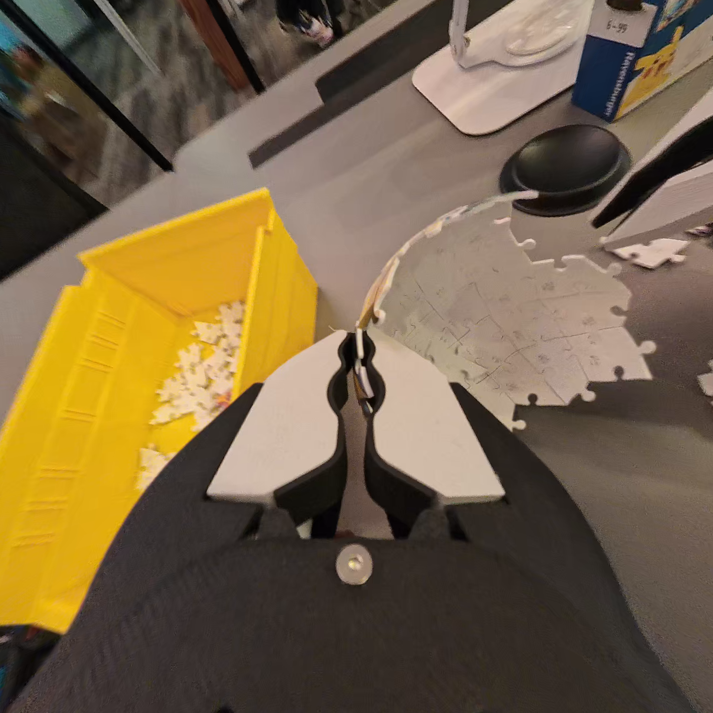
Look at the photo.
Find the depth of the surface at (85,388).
The surface at (85,388) appears at a camera distance of 26.7 centimetres.
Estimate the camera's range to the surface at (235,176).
The surface at (235,176) is at a depth of 43.3 centimetres.
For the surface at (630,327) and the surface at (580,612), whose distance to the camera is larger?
Comparing the surface at (580,612) and the surface at (630,327), the more distant object is the surface at (630,327).
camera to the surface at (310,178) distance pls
In this image, the depth of the surface at (310,178) is roughly 36.9 centimetres.
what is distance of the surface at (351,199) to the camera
The surface at (351,199) has a depth from the camera of 33.0 centimetres.
